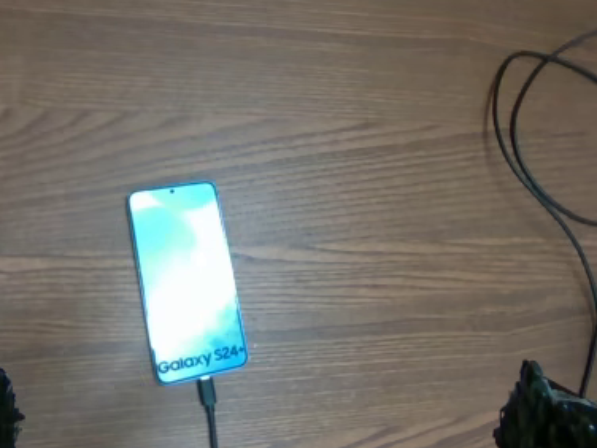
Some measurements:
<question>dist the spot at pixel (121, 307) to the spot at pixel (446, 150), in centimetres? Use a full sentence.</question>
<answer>A string stretched from the spot at pixel (121, 307) to the spot at pixel (446, 150) would measure 35.1 centimeters.</answer>
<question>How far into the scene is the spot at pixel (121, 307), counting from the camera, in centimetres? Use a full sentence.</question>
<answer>From the viewpoint of this photo, the spot at pixel (121, 307) is 40.6 centimeters away.</answer>
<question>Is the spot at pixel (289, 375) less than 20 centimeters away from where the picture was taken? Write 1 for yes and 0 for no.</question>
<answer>0</answer>
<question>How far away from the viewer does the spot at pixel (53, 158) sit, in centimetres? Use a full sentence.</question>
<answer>The spot at pixel (53, 158) lies at roughly 41.0 centimeters from the camera.</answer>
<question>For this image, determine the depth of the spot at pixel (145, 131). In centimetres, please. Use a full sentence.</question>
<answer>Seen from the camera, the spot at pixel (145, 131) lies at a depth of 43.9 centimeters.</answer>
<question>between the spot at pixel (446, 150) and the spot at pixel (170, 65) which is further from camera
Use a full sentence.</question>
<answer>As for the spot at pixel (446, 150) and the spot at pixel (170, 65), the farther away is the spot at pixel (446, 150).</answer>
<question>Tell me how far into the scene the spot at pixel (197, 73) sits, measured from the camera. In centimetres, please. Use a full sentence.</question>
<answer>From the viewpoint of this photo, the spot at pixel (197, 73) is 46.4 centimeters away.</answer>
